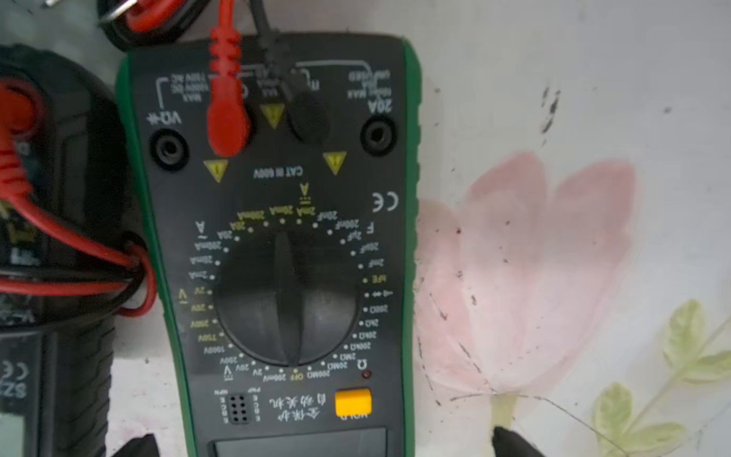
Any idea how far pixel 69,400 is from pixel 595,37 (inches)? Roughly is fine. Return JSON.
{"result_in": 7}
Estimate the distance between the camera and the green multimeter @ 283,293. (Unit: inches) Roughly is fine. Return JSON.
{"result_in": 4}
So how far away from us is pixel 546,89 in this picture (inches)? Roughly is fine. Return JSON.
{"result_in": 5}
